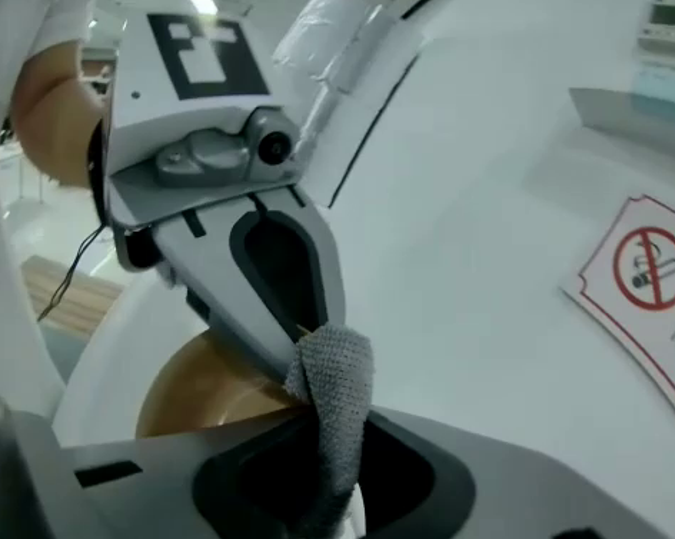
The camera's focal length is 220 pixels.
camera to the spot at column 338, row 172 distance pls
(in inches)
27.2
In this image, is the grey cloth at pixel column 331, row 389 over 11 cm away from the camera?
No
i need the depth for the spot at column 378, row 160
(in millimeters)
542
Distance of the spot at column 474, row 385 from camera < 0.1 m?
No
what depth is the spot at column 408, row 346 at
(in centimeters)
26.1
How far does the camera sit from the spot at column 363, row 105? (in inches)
23.7
